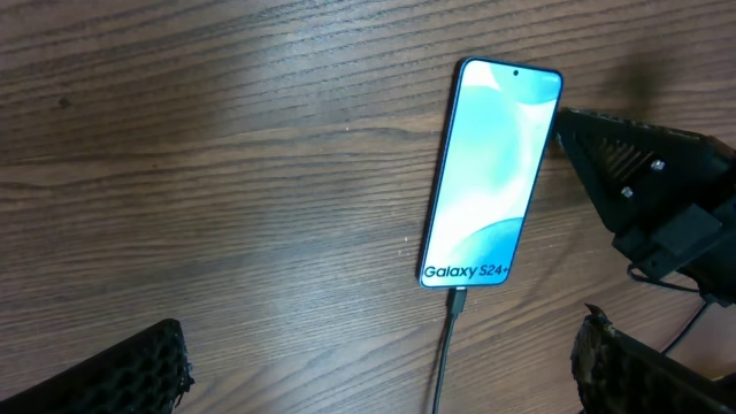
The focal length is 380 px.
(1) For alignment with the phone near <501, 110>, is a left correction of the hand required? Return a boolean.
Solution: False
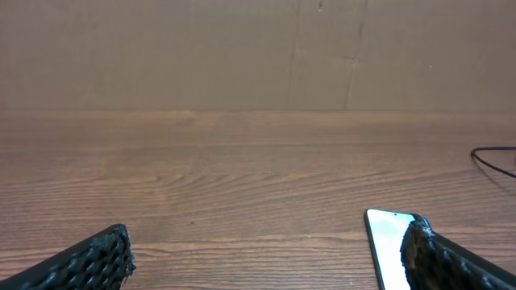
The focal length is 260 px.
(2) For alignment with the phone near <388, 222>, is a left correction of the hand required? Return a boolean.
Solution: False
